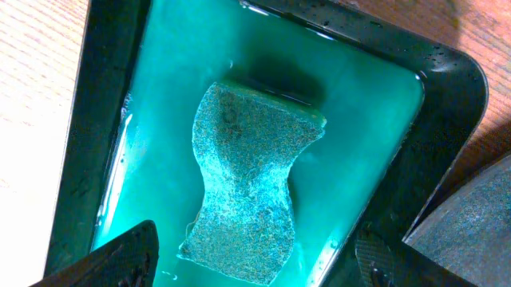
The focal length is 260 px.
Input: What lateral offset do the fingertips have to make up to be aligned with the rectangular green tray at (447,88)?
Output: 10.2cm to the right
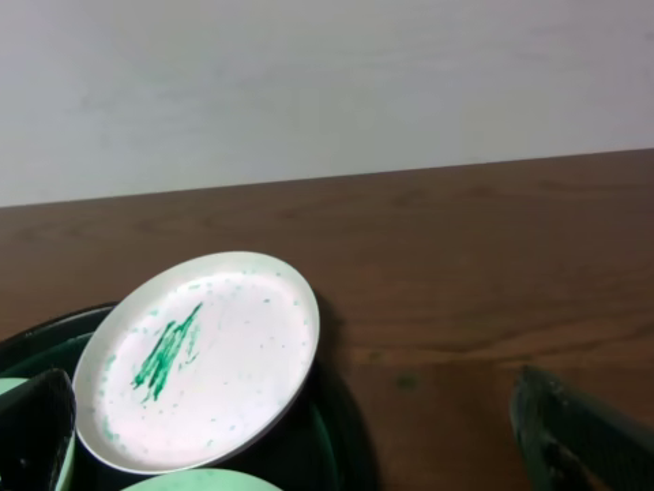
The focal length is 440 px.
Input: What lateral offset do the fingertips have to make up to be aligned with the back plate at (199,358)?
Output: 6.2cm to the left
